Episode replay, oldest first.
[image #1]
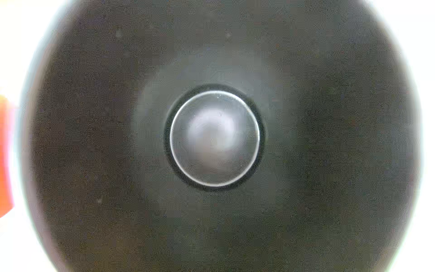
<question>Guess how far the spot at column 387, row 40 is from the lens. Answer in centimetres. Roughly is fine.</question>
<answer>6 cm.</answer>
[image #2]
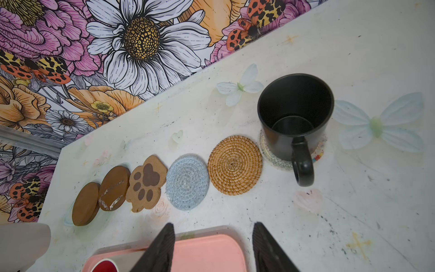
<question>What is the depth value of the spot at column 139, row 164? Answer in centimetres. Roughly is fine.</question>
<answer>41 cm.</answer>
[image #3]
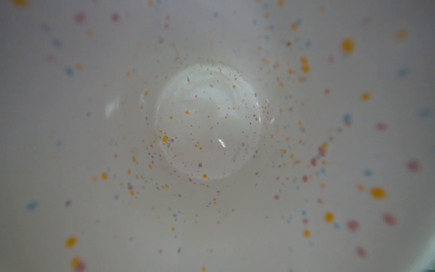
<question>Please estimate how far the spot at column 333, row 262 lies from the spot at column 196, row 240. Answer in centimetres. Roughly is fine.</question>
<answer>4 cm.</answer>
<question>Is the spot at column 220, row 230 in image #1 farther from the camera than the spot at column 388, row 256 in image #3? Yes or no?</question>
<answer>Yes.</answer>
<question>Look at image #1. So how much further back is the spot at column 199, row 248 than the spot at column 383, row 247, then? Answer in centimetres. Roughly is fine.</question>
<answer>3 cm.</answer>
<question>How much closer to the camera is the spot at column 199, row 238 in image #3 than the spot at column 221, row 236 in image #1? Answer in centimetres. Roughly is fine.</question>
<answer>5 cm.</answer>
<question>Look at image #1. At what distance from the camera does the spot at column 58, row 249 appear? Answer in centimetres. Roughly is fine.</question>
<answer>6 cm.</answer>
